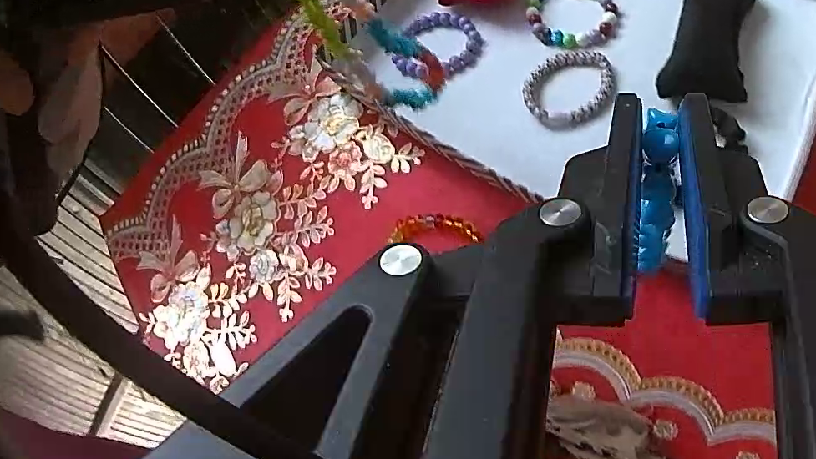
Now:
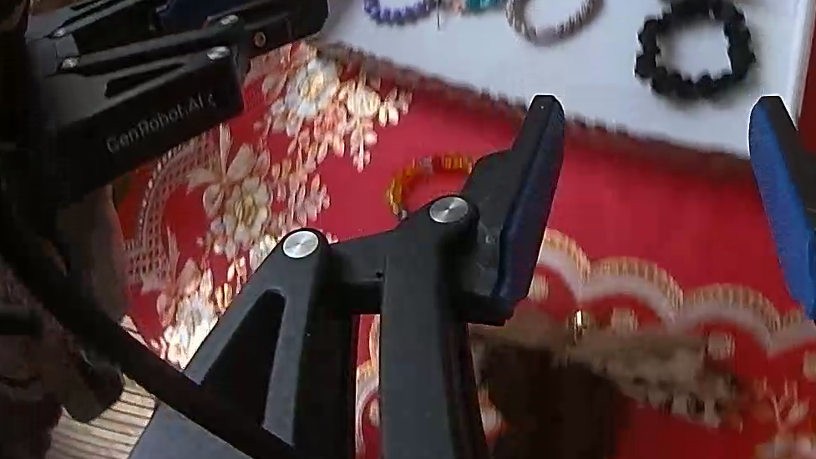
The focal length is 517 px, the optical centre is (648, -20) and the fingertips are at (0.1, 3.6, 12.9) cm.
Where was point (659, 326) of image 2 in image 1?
[613, 401]
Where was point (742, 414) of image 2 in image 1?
out of view
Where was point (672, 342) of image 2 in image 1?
[622, 419]
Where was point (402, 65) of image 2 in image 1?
[418, 125]
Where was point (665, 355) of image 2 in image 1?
[612, 429]
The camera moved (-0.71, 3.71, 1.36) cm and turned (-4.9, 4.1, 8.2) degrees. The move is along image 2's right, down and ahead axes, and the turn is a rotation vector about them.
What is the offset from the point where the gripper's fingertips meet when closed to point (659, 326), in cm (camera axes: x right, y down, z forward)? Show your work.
In image 1: (613, 401)
Lens distortion: too large to triangulate
Depth by eye ≈ 19.3 cm
Right of the camera ≈ 0.5 cm
Down from the camera ≈ 15.4 cm
Offset = (right, down, depth) − fingertips = (0.5, 15.4, 19.3) − (0.1, 3.6, 12.9) = (0.4, 11.8, 6.4) cm
Between the fingers? no
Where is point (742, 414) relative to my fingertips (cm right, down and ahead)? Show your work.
In image 1: out of view, so can't triangulate
Depth by eye ≈ 16.1 cm
Right of the camera ≈ 4.0 cm
Down from the camera ≈ 18.7 cm
Offset = (right, down, depth) − fingertips = (4.0, 18.7, 16.1) − (0.1, 3.6, 12.9) = (3.9, 15.1, 3.2) cm
Between the fingers? no
